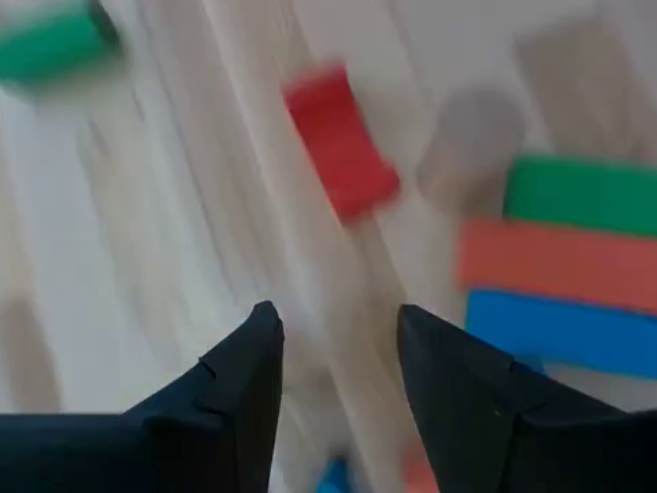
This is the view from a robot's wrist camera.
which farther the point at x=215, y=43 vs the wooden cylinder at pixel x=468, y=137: the point at x=215, y=43
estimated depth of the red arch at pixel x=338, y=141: 20.8 centimeters
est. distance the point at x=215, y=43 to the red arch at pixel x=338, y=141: 9.2 centimeters
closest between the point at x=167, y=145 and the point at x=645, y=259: the point at x=645, y=259
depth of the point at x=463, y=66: 22.0 centimeters
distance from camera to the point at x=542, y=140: 21.2 centimeters
